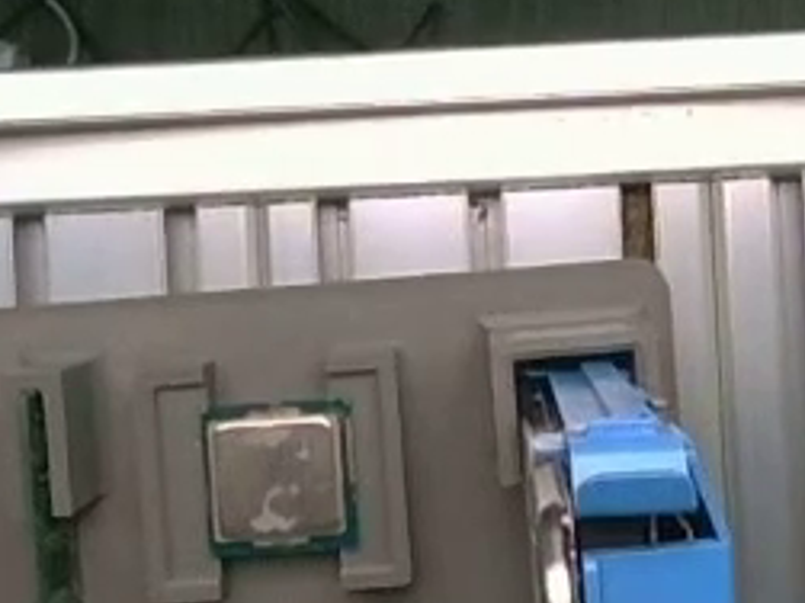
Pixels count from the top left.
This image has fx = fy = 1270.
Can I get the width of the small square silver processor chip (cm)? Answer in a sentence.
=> The physical width of the small square silver processor chip comes out to 3.3 cm.
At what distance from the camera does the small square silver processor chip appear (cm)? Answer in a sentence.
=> As far as I can tell, the small square silver processor chip is 30.9 cm from the camera.
